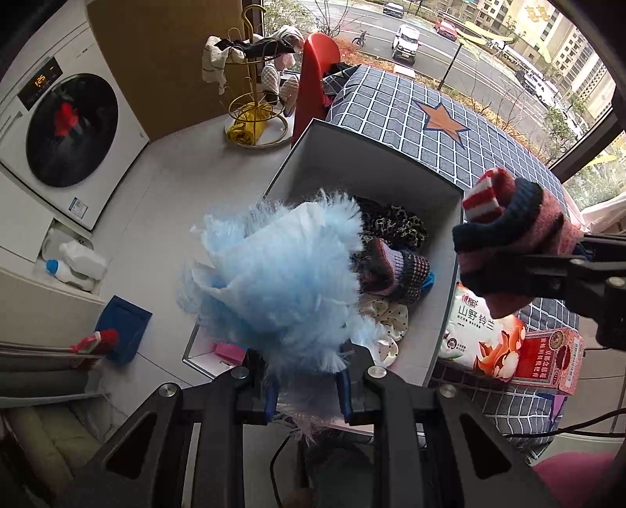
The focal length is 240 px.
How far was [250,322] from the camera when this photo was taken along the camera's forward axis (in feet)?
0.20

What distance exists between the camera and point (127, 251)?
2.729ft

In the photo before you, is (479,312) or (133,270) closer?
(479,312)

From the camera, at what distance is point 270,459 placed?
64.8cm

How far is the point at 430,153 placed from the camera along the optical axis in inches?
14.47

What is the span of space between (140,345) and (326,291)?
0.98 m

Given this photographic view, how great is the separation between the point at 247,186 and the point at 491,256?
97.8 cm

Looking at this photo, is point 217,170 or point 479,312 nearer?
point 479,312

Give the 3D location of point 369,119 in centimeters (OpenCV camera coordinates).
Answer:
(11.6, -27.2, 37.4)

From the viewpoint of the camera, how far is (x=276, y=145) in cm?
101.0

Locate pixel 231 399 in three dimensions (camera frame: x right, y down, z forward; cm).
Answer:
(-2.3, 4.1, 6.3)

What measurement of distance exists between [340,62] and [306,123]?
13.32 inches

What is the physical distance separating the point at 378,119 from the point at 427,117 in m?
0.13

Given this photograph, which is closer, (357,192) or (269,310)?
(269,310)

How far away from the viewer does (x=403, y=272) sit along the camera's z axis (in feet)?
0.69

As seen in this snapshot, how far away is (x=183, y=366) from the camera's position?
732 mm

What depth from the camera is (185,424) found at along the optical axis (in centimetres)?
5.7
